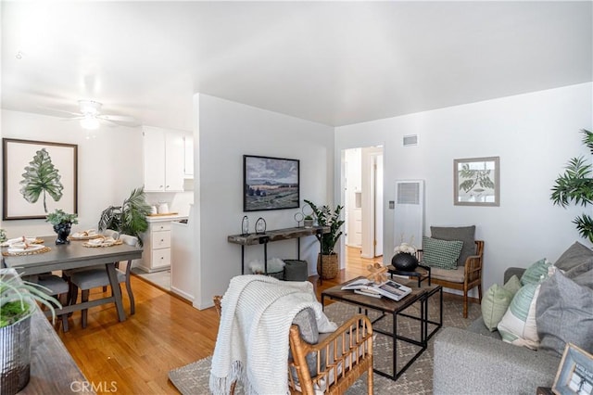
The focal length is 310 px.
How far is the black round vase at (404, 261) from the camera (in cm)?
310.0
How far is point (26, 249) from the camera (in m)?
3.105
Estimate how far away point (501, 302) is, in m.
2.035
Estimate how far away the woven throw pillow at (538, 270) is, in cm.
229.9
